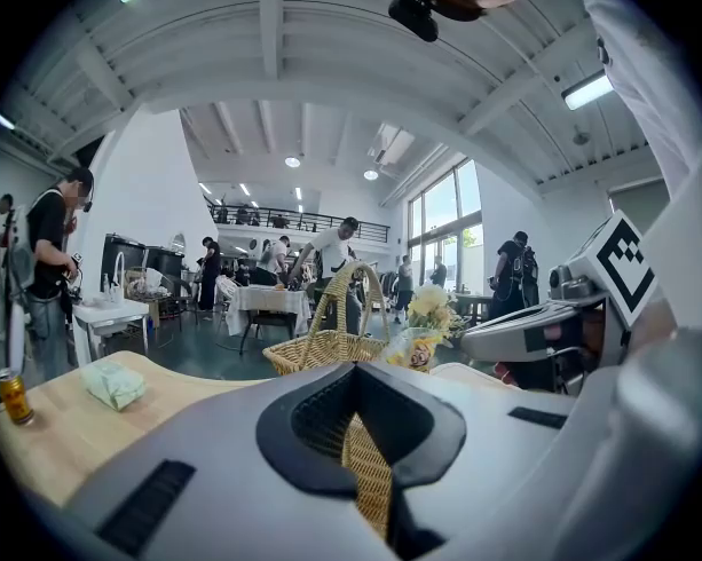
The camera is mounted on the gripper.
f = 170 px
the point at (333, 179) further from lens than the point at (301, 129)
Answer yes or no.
yes

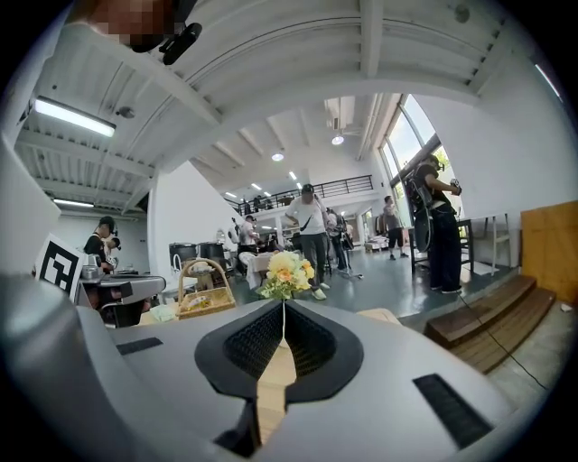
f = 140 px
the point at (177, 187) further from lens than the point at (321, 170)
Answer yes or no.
no

